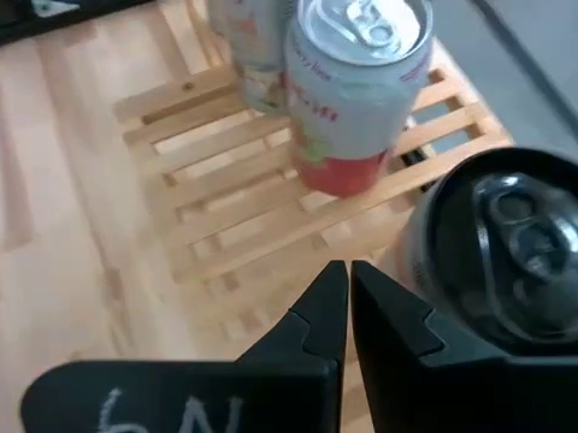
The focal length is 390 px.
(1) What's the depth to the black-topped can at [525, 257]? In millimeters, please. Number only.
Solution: 102
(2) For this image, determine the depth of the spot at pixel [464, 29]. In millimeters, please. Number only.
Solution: 1592
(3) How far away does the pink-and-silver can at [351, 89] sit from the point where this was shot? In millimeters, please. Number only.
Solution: 156
